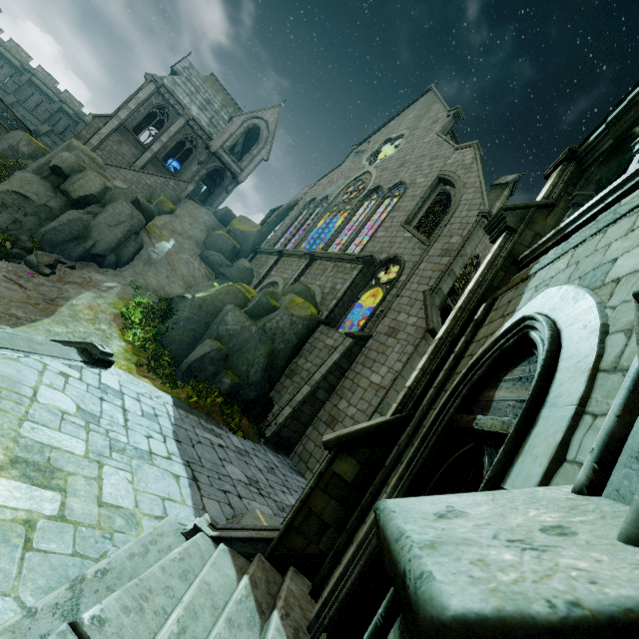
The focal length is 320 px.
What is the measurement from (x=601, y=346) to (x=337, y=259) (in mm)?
18775

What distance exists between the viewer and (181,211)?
27.7 m

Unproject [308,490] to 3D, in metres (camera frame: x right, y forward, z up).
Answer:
(-0.17, 4.70, -2.52)

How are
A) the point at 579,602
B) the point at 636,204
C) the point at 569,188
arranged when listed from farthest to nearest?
the point at 569,188 → the point at 636,204 → the point at 579,602

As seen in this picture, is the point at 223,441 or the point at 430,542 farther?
the point at 223,441

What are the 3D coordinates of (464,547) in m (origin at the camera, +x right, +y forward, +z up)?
(0.31, 0.68, -0.48)

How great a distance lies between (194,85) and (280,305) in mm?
30240

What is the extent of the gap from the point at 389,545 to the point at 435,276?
14857mm

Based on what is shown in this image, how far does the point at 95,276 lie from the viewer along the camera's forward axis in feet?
52.8

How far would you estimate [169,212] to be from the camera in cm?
2639

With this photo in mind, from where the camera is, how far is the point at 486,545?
0.68 m

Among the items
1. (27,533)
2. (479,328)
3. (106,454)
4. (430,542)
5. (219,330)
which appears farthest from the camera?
(219,330)

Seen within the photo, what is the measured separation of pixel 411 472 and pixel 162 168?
36434 mm

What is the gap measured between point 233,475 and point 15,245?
50.6 ft

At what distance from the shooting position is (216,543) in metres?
4.66

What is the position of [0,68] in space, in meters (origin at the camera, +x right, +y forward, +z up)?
(-36.63, 36.69, 28.83)

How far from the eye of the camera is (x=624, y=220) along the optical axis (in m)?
2.80

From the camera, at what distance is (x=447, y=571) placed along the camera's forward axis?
59 centimetres

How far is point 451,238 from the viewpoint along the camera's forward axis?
15.4 metres

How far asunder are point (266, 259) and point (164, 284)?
11.0 metres

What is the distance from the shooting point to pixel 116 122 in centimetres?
2823

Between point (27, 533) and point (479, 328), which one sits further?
point (479, 328)
